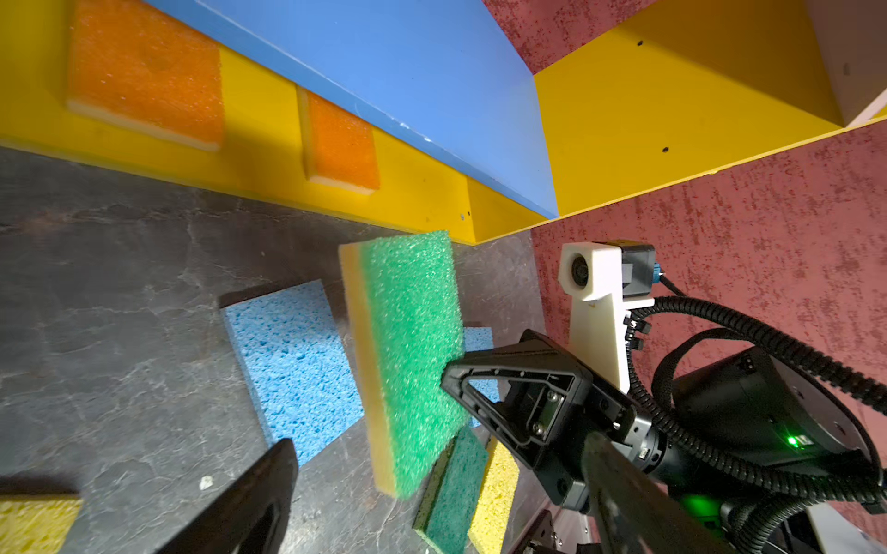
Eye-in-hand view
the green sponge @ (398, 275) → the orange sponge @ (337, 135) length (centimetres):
18.4
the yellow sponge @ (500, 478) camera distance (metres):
0.426
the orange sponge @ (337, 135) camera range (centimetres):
28.8
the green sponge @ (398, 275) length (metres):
0.125
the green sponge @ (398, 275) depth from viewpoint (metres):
0.170
